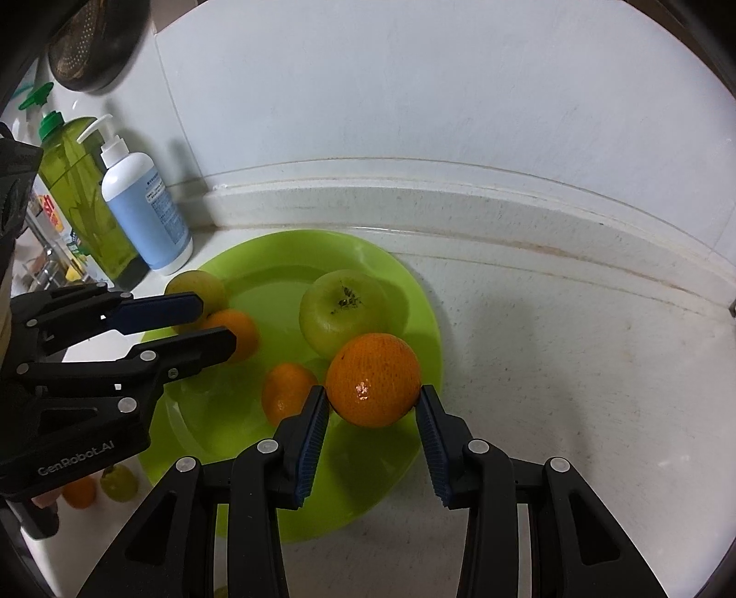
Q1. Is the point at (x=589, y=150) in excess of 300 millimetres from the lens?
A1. no

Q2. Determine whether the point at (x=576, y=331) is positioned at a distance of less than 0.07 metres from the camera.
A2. no

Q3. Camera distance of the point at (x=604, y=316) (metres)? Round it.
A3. 0.17 metres

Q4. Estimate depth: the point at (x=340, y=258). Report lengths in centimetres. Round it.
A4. 20 centimetres

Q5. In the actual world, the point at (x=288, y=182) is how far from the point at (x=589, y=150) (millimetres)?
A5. 258 millimetres

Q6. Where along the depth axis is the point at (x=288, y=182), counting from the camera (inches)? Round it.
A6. 9 inches

